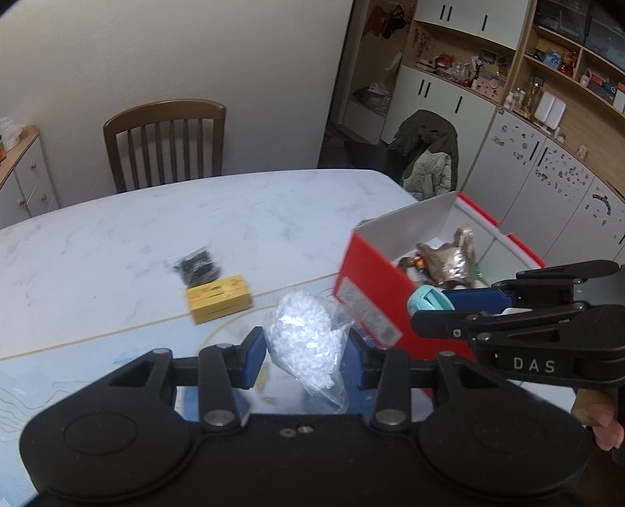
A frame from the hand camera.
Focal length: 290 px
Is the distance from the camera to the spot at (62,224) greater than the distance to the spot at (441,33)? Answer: no
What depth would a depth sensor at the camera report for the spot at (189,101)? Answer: about 830 millimetres
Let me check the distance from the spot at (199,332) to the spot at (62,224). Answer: about 354 millimetres
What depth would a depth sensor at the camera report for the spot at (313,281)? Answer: about 394 millimetres
